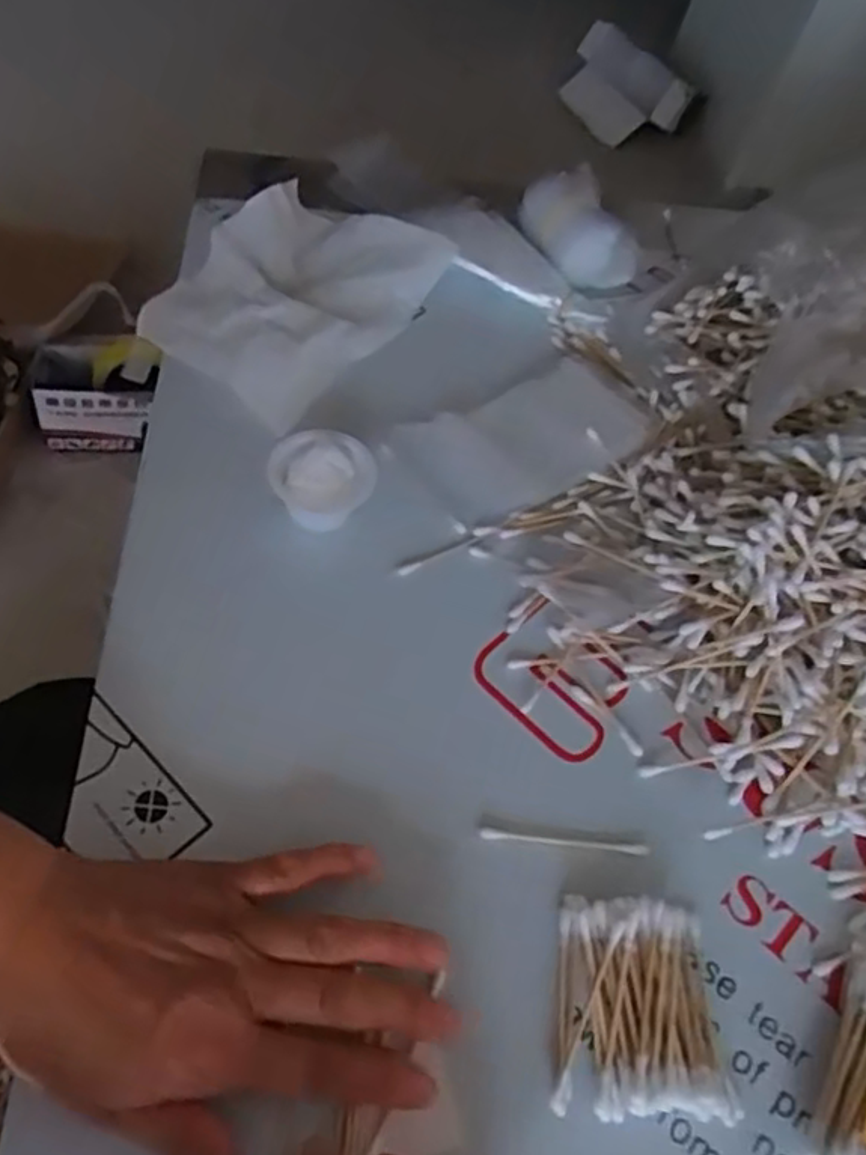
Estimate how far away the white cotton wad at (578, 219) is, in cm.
58.3
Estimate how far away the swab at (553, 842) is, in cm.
37.9
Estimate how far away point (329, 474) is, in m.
0.444
